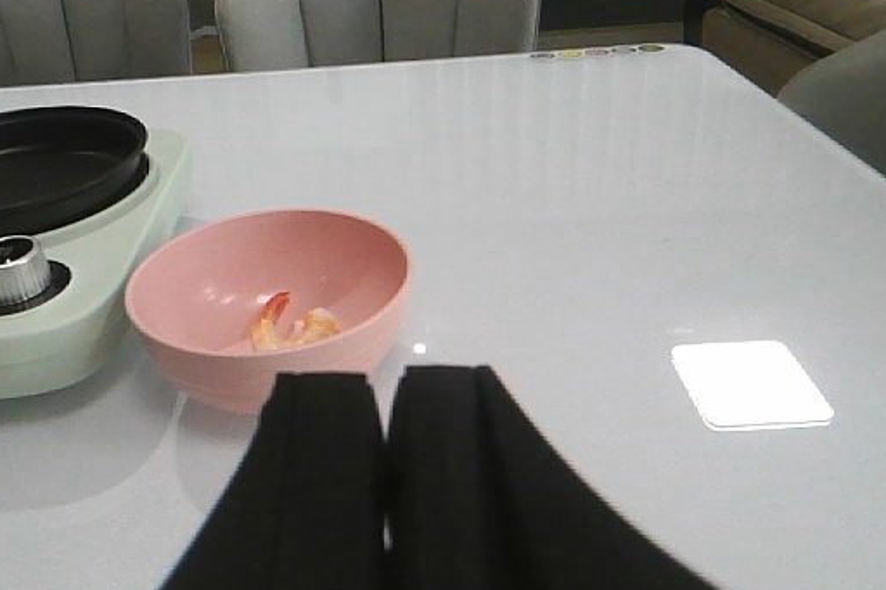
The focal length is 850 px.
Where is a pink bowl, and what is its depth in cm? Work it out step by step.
Pixel: (189, 295)
Endpoints: (150, 347), (408, 255)
Span in pixels = sqrt((408 - 150)^2 + (347 - 255)^2) = 274 px
True span: about 12.5 cm
Depth = focal length * true span / span in pixels = 850 * 12.5 / 274 = 38.8 cm
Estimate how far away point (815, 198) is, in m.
0.559
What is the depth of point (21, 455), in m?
0.383
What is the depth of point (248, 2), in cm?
126.0
